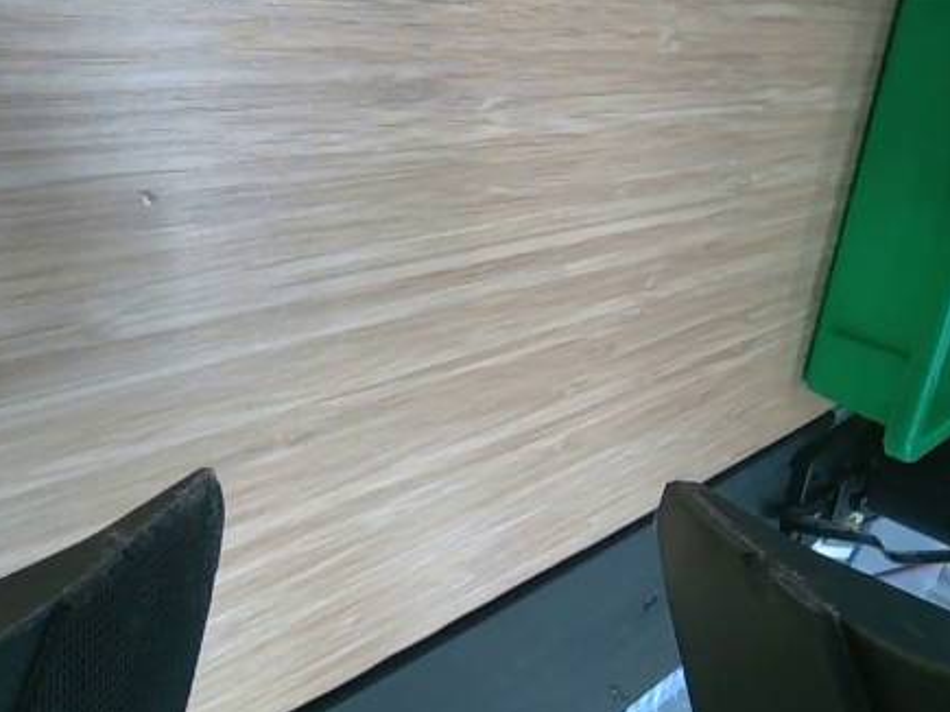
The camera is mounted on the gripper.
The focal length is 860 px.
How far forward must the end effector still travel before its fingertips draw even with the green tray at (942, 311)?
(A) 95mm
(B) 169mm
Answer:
(B)
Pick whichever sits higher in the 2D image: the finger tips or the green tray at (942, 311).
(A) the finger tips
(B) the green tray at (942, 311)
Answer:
(B)
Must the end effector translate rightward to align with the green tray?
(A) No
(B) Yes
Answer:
(B)
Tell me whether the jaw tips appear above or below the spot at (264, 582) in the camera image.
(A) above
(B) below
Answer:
(A)
